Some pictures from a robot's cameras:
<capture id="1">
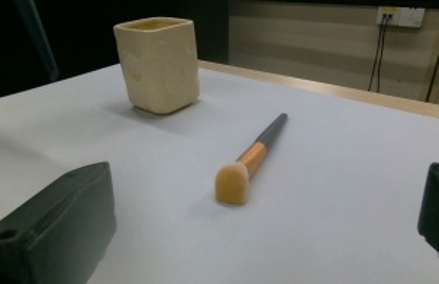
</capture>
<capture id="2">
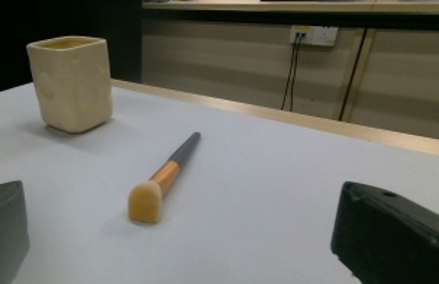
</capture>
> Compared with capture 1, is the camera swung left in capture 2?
no
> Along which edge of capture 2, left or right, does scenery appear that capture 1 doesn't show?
right
